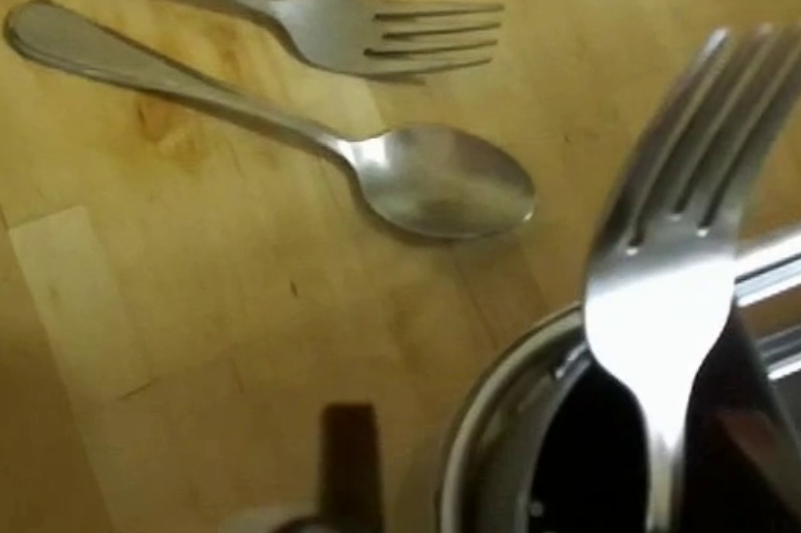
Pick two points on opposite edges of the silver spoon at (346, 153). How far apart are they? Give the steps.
Physical size ≈ 16.4 cm
Edge pixels: (13, 48), (531, 212)
Size in pixels = sqrt((531 - 13)^2 + (212 - 48)^2) = 543 px
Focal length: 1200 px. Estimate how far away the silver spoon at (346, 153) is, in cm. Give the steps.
Distance from the camera = focal length * physical size / size in pixels = 1200 * 16.4 / 543 = 36.2 cm
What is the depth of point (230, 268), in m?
0.356
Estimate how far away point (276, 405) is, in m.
0.347
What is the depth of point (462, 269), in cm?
36.0
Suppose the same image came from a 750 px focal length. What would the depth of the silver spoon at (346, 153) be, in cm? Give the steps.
Distance from the camera = focal length * physical size / size in pixels = 750 * 16.4 / 543 = 22.7 cm
